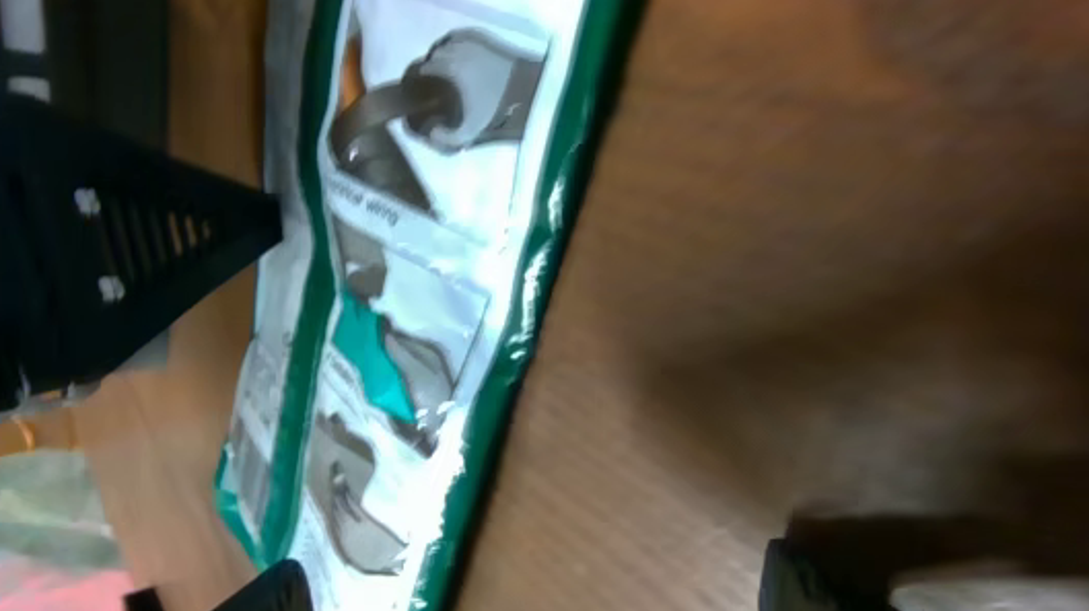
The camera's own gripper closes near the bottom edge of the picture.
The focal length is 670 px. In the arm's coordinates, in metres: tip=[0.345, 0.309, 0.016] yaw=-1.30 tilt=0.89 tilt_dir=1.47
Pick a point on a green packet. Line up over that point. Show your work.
Green packet: pixel (435, 89)
Going straight down, the gripper lands at: (655, 550)
Offset right in the image ≈ -0.041 m
Offset up in the image ≈ 0.081 m
Image right, in the arm's axes = (cos(yaw), sin(yaw)) = (cos(-1.30), sin(-1.30)) = (0.267, -0.964)
Image up, in the arm's axes = (-sin(yaw), cos(yaw)) = (0.964, 0.267)
Move = offset right × image right + offset up × image up = -0.041 × (0.267, -0.964) + 0.081 × (0.964, 0.267) = (0.067, 0.061) m
Target = tip + move = (0.345, 0.309) + (0.067, 0.061) = (0.412, 0.370) m
Length of the move = √(0.067² + 0.061²) = 0.091 m
Already lined up (within 0.02 m)? 0.091 ≥ 0.02, so no
